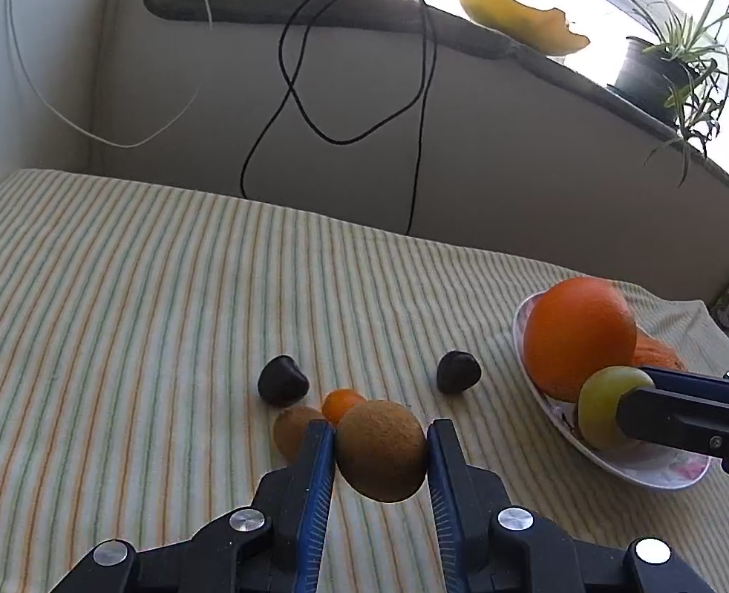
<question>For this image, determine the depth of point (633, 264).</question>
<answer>709 mm</answer>
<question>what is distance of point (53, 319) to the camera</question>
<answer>207 mm</answer>
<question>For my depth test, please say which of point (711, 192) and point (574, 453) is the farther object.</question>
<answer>point (711, 192)</answer>
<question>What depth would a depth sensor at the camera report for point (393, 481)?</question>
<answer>106 mm</answer>
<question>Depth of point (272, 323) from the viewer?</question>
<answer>261 mm</answer>
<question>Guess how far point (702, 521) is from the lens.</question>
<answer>220 mm</answer>
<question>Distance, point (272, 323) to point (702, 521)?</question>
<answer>318 mm</answer>
